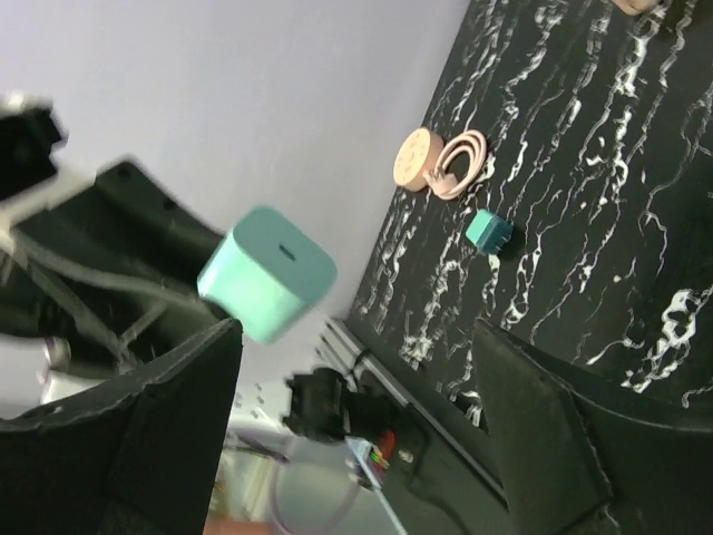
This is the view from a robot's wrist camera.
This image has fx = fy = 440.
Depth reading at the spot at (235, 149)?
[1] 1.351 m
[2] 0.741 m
2

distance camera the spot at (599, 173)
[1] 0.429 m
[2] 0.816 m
1

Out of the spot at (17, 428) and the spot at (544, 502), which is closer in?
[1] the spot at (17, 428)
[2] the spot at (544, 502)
1

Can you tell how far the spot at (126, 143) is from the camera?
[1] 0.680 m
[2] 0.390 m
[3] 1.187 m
1

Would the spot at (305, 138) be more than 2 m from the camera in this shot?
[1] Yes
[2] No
2

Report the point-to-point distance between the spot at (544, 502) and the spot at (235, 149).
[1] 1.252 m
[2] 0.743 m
2

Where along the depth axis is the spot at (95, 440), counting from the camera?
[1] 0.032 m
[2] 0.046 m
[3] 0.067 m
3

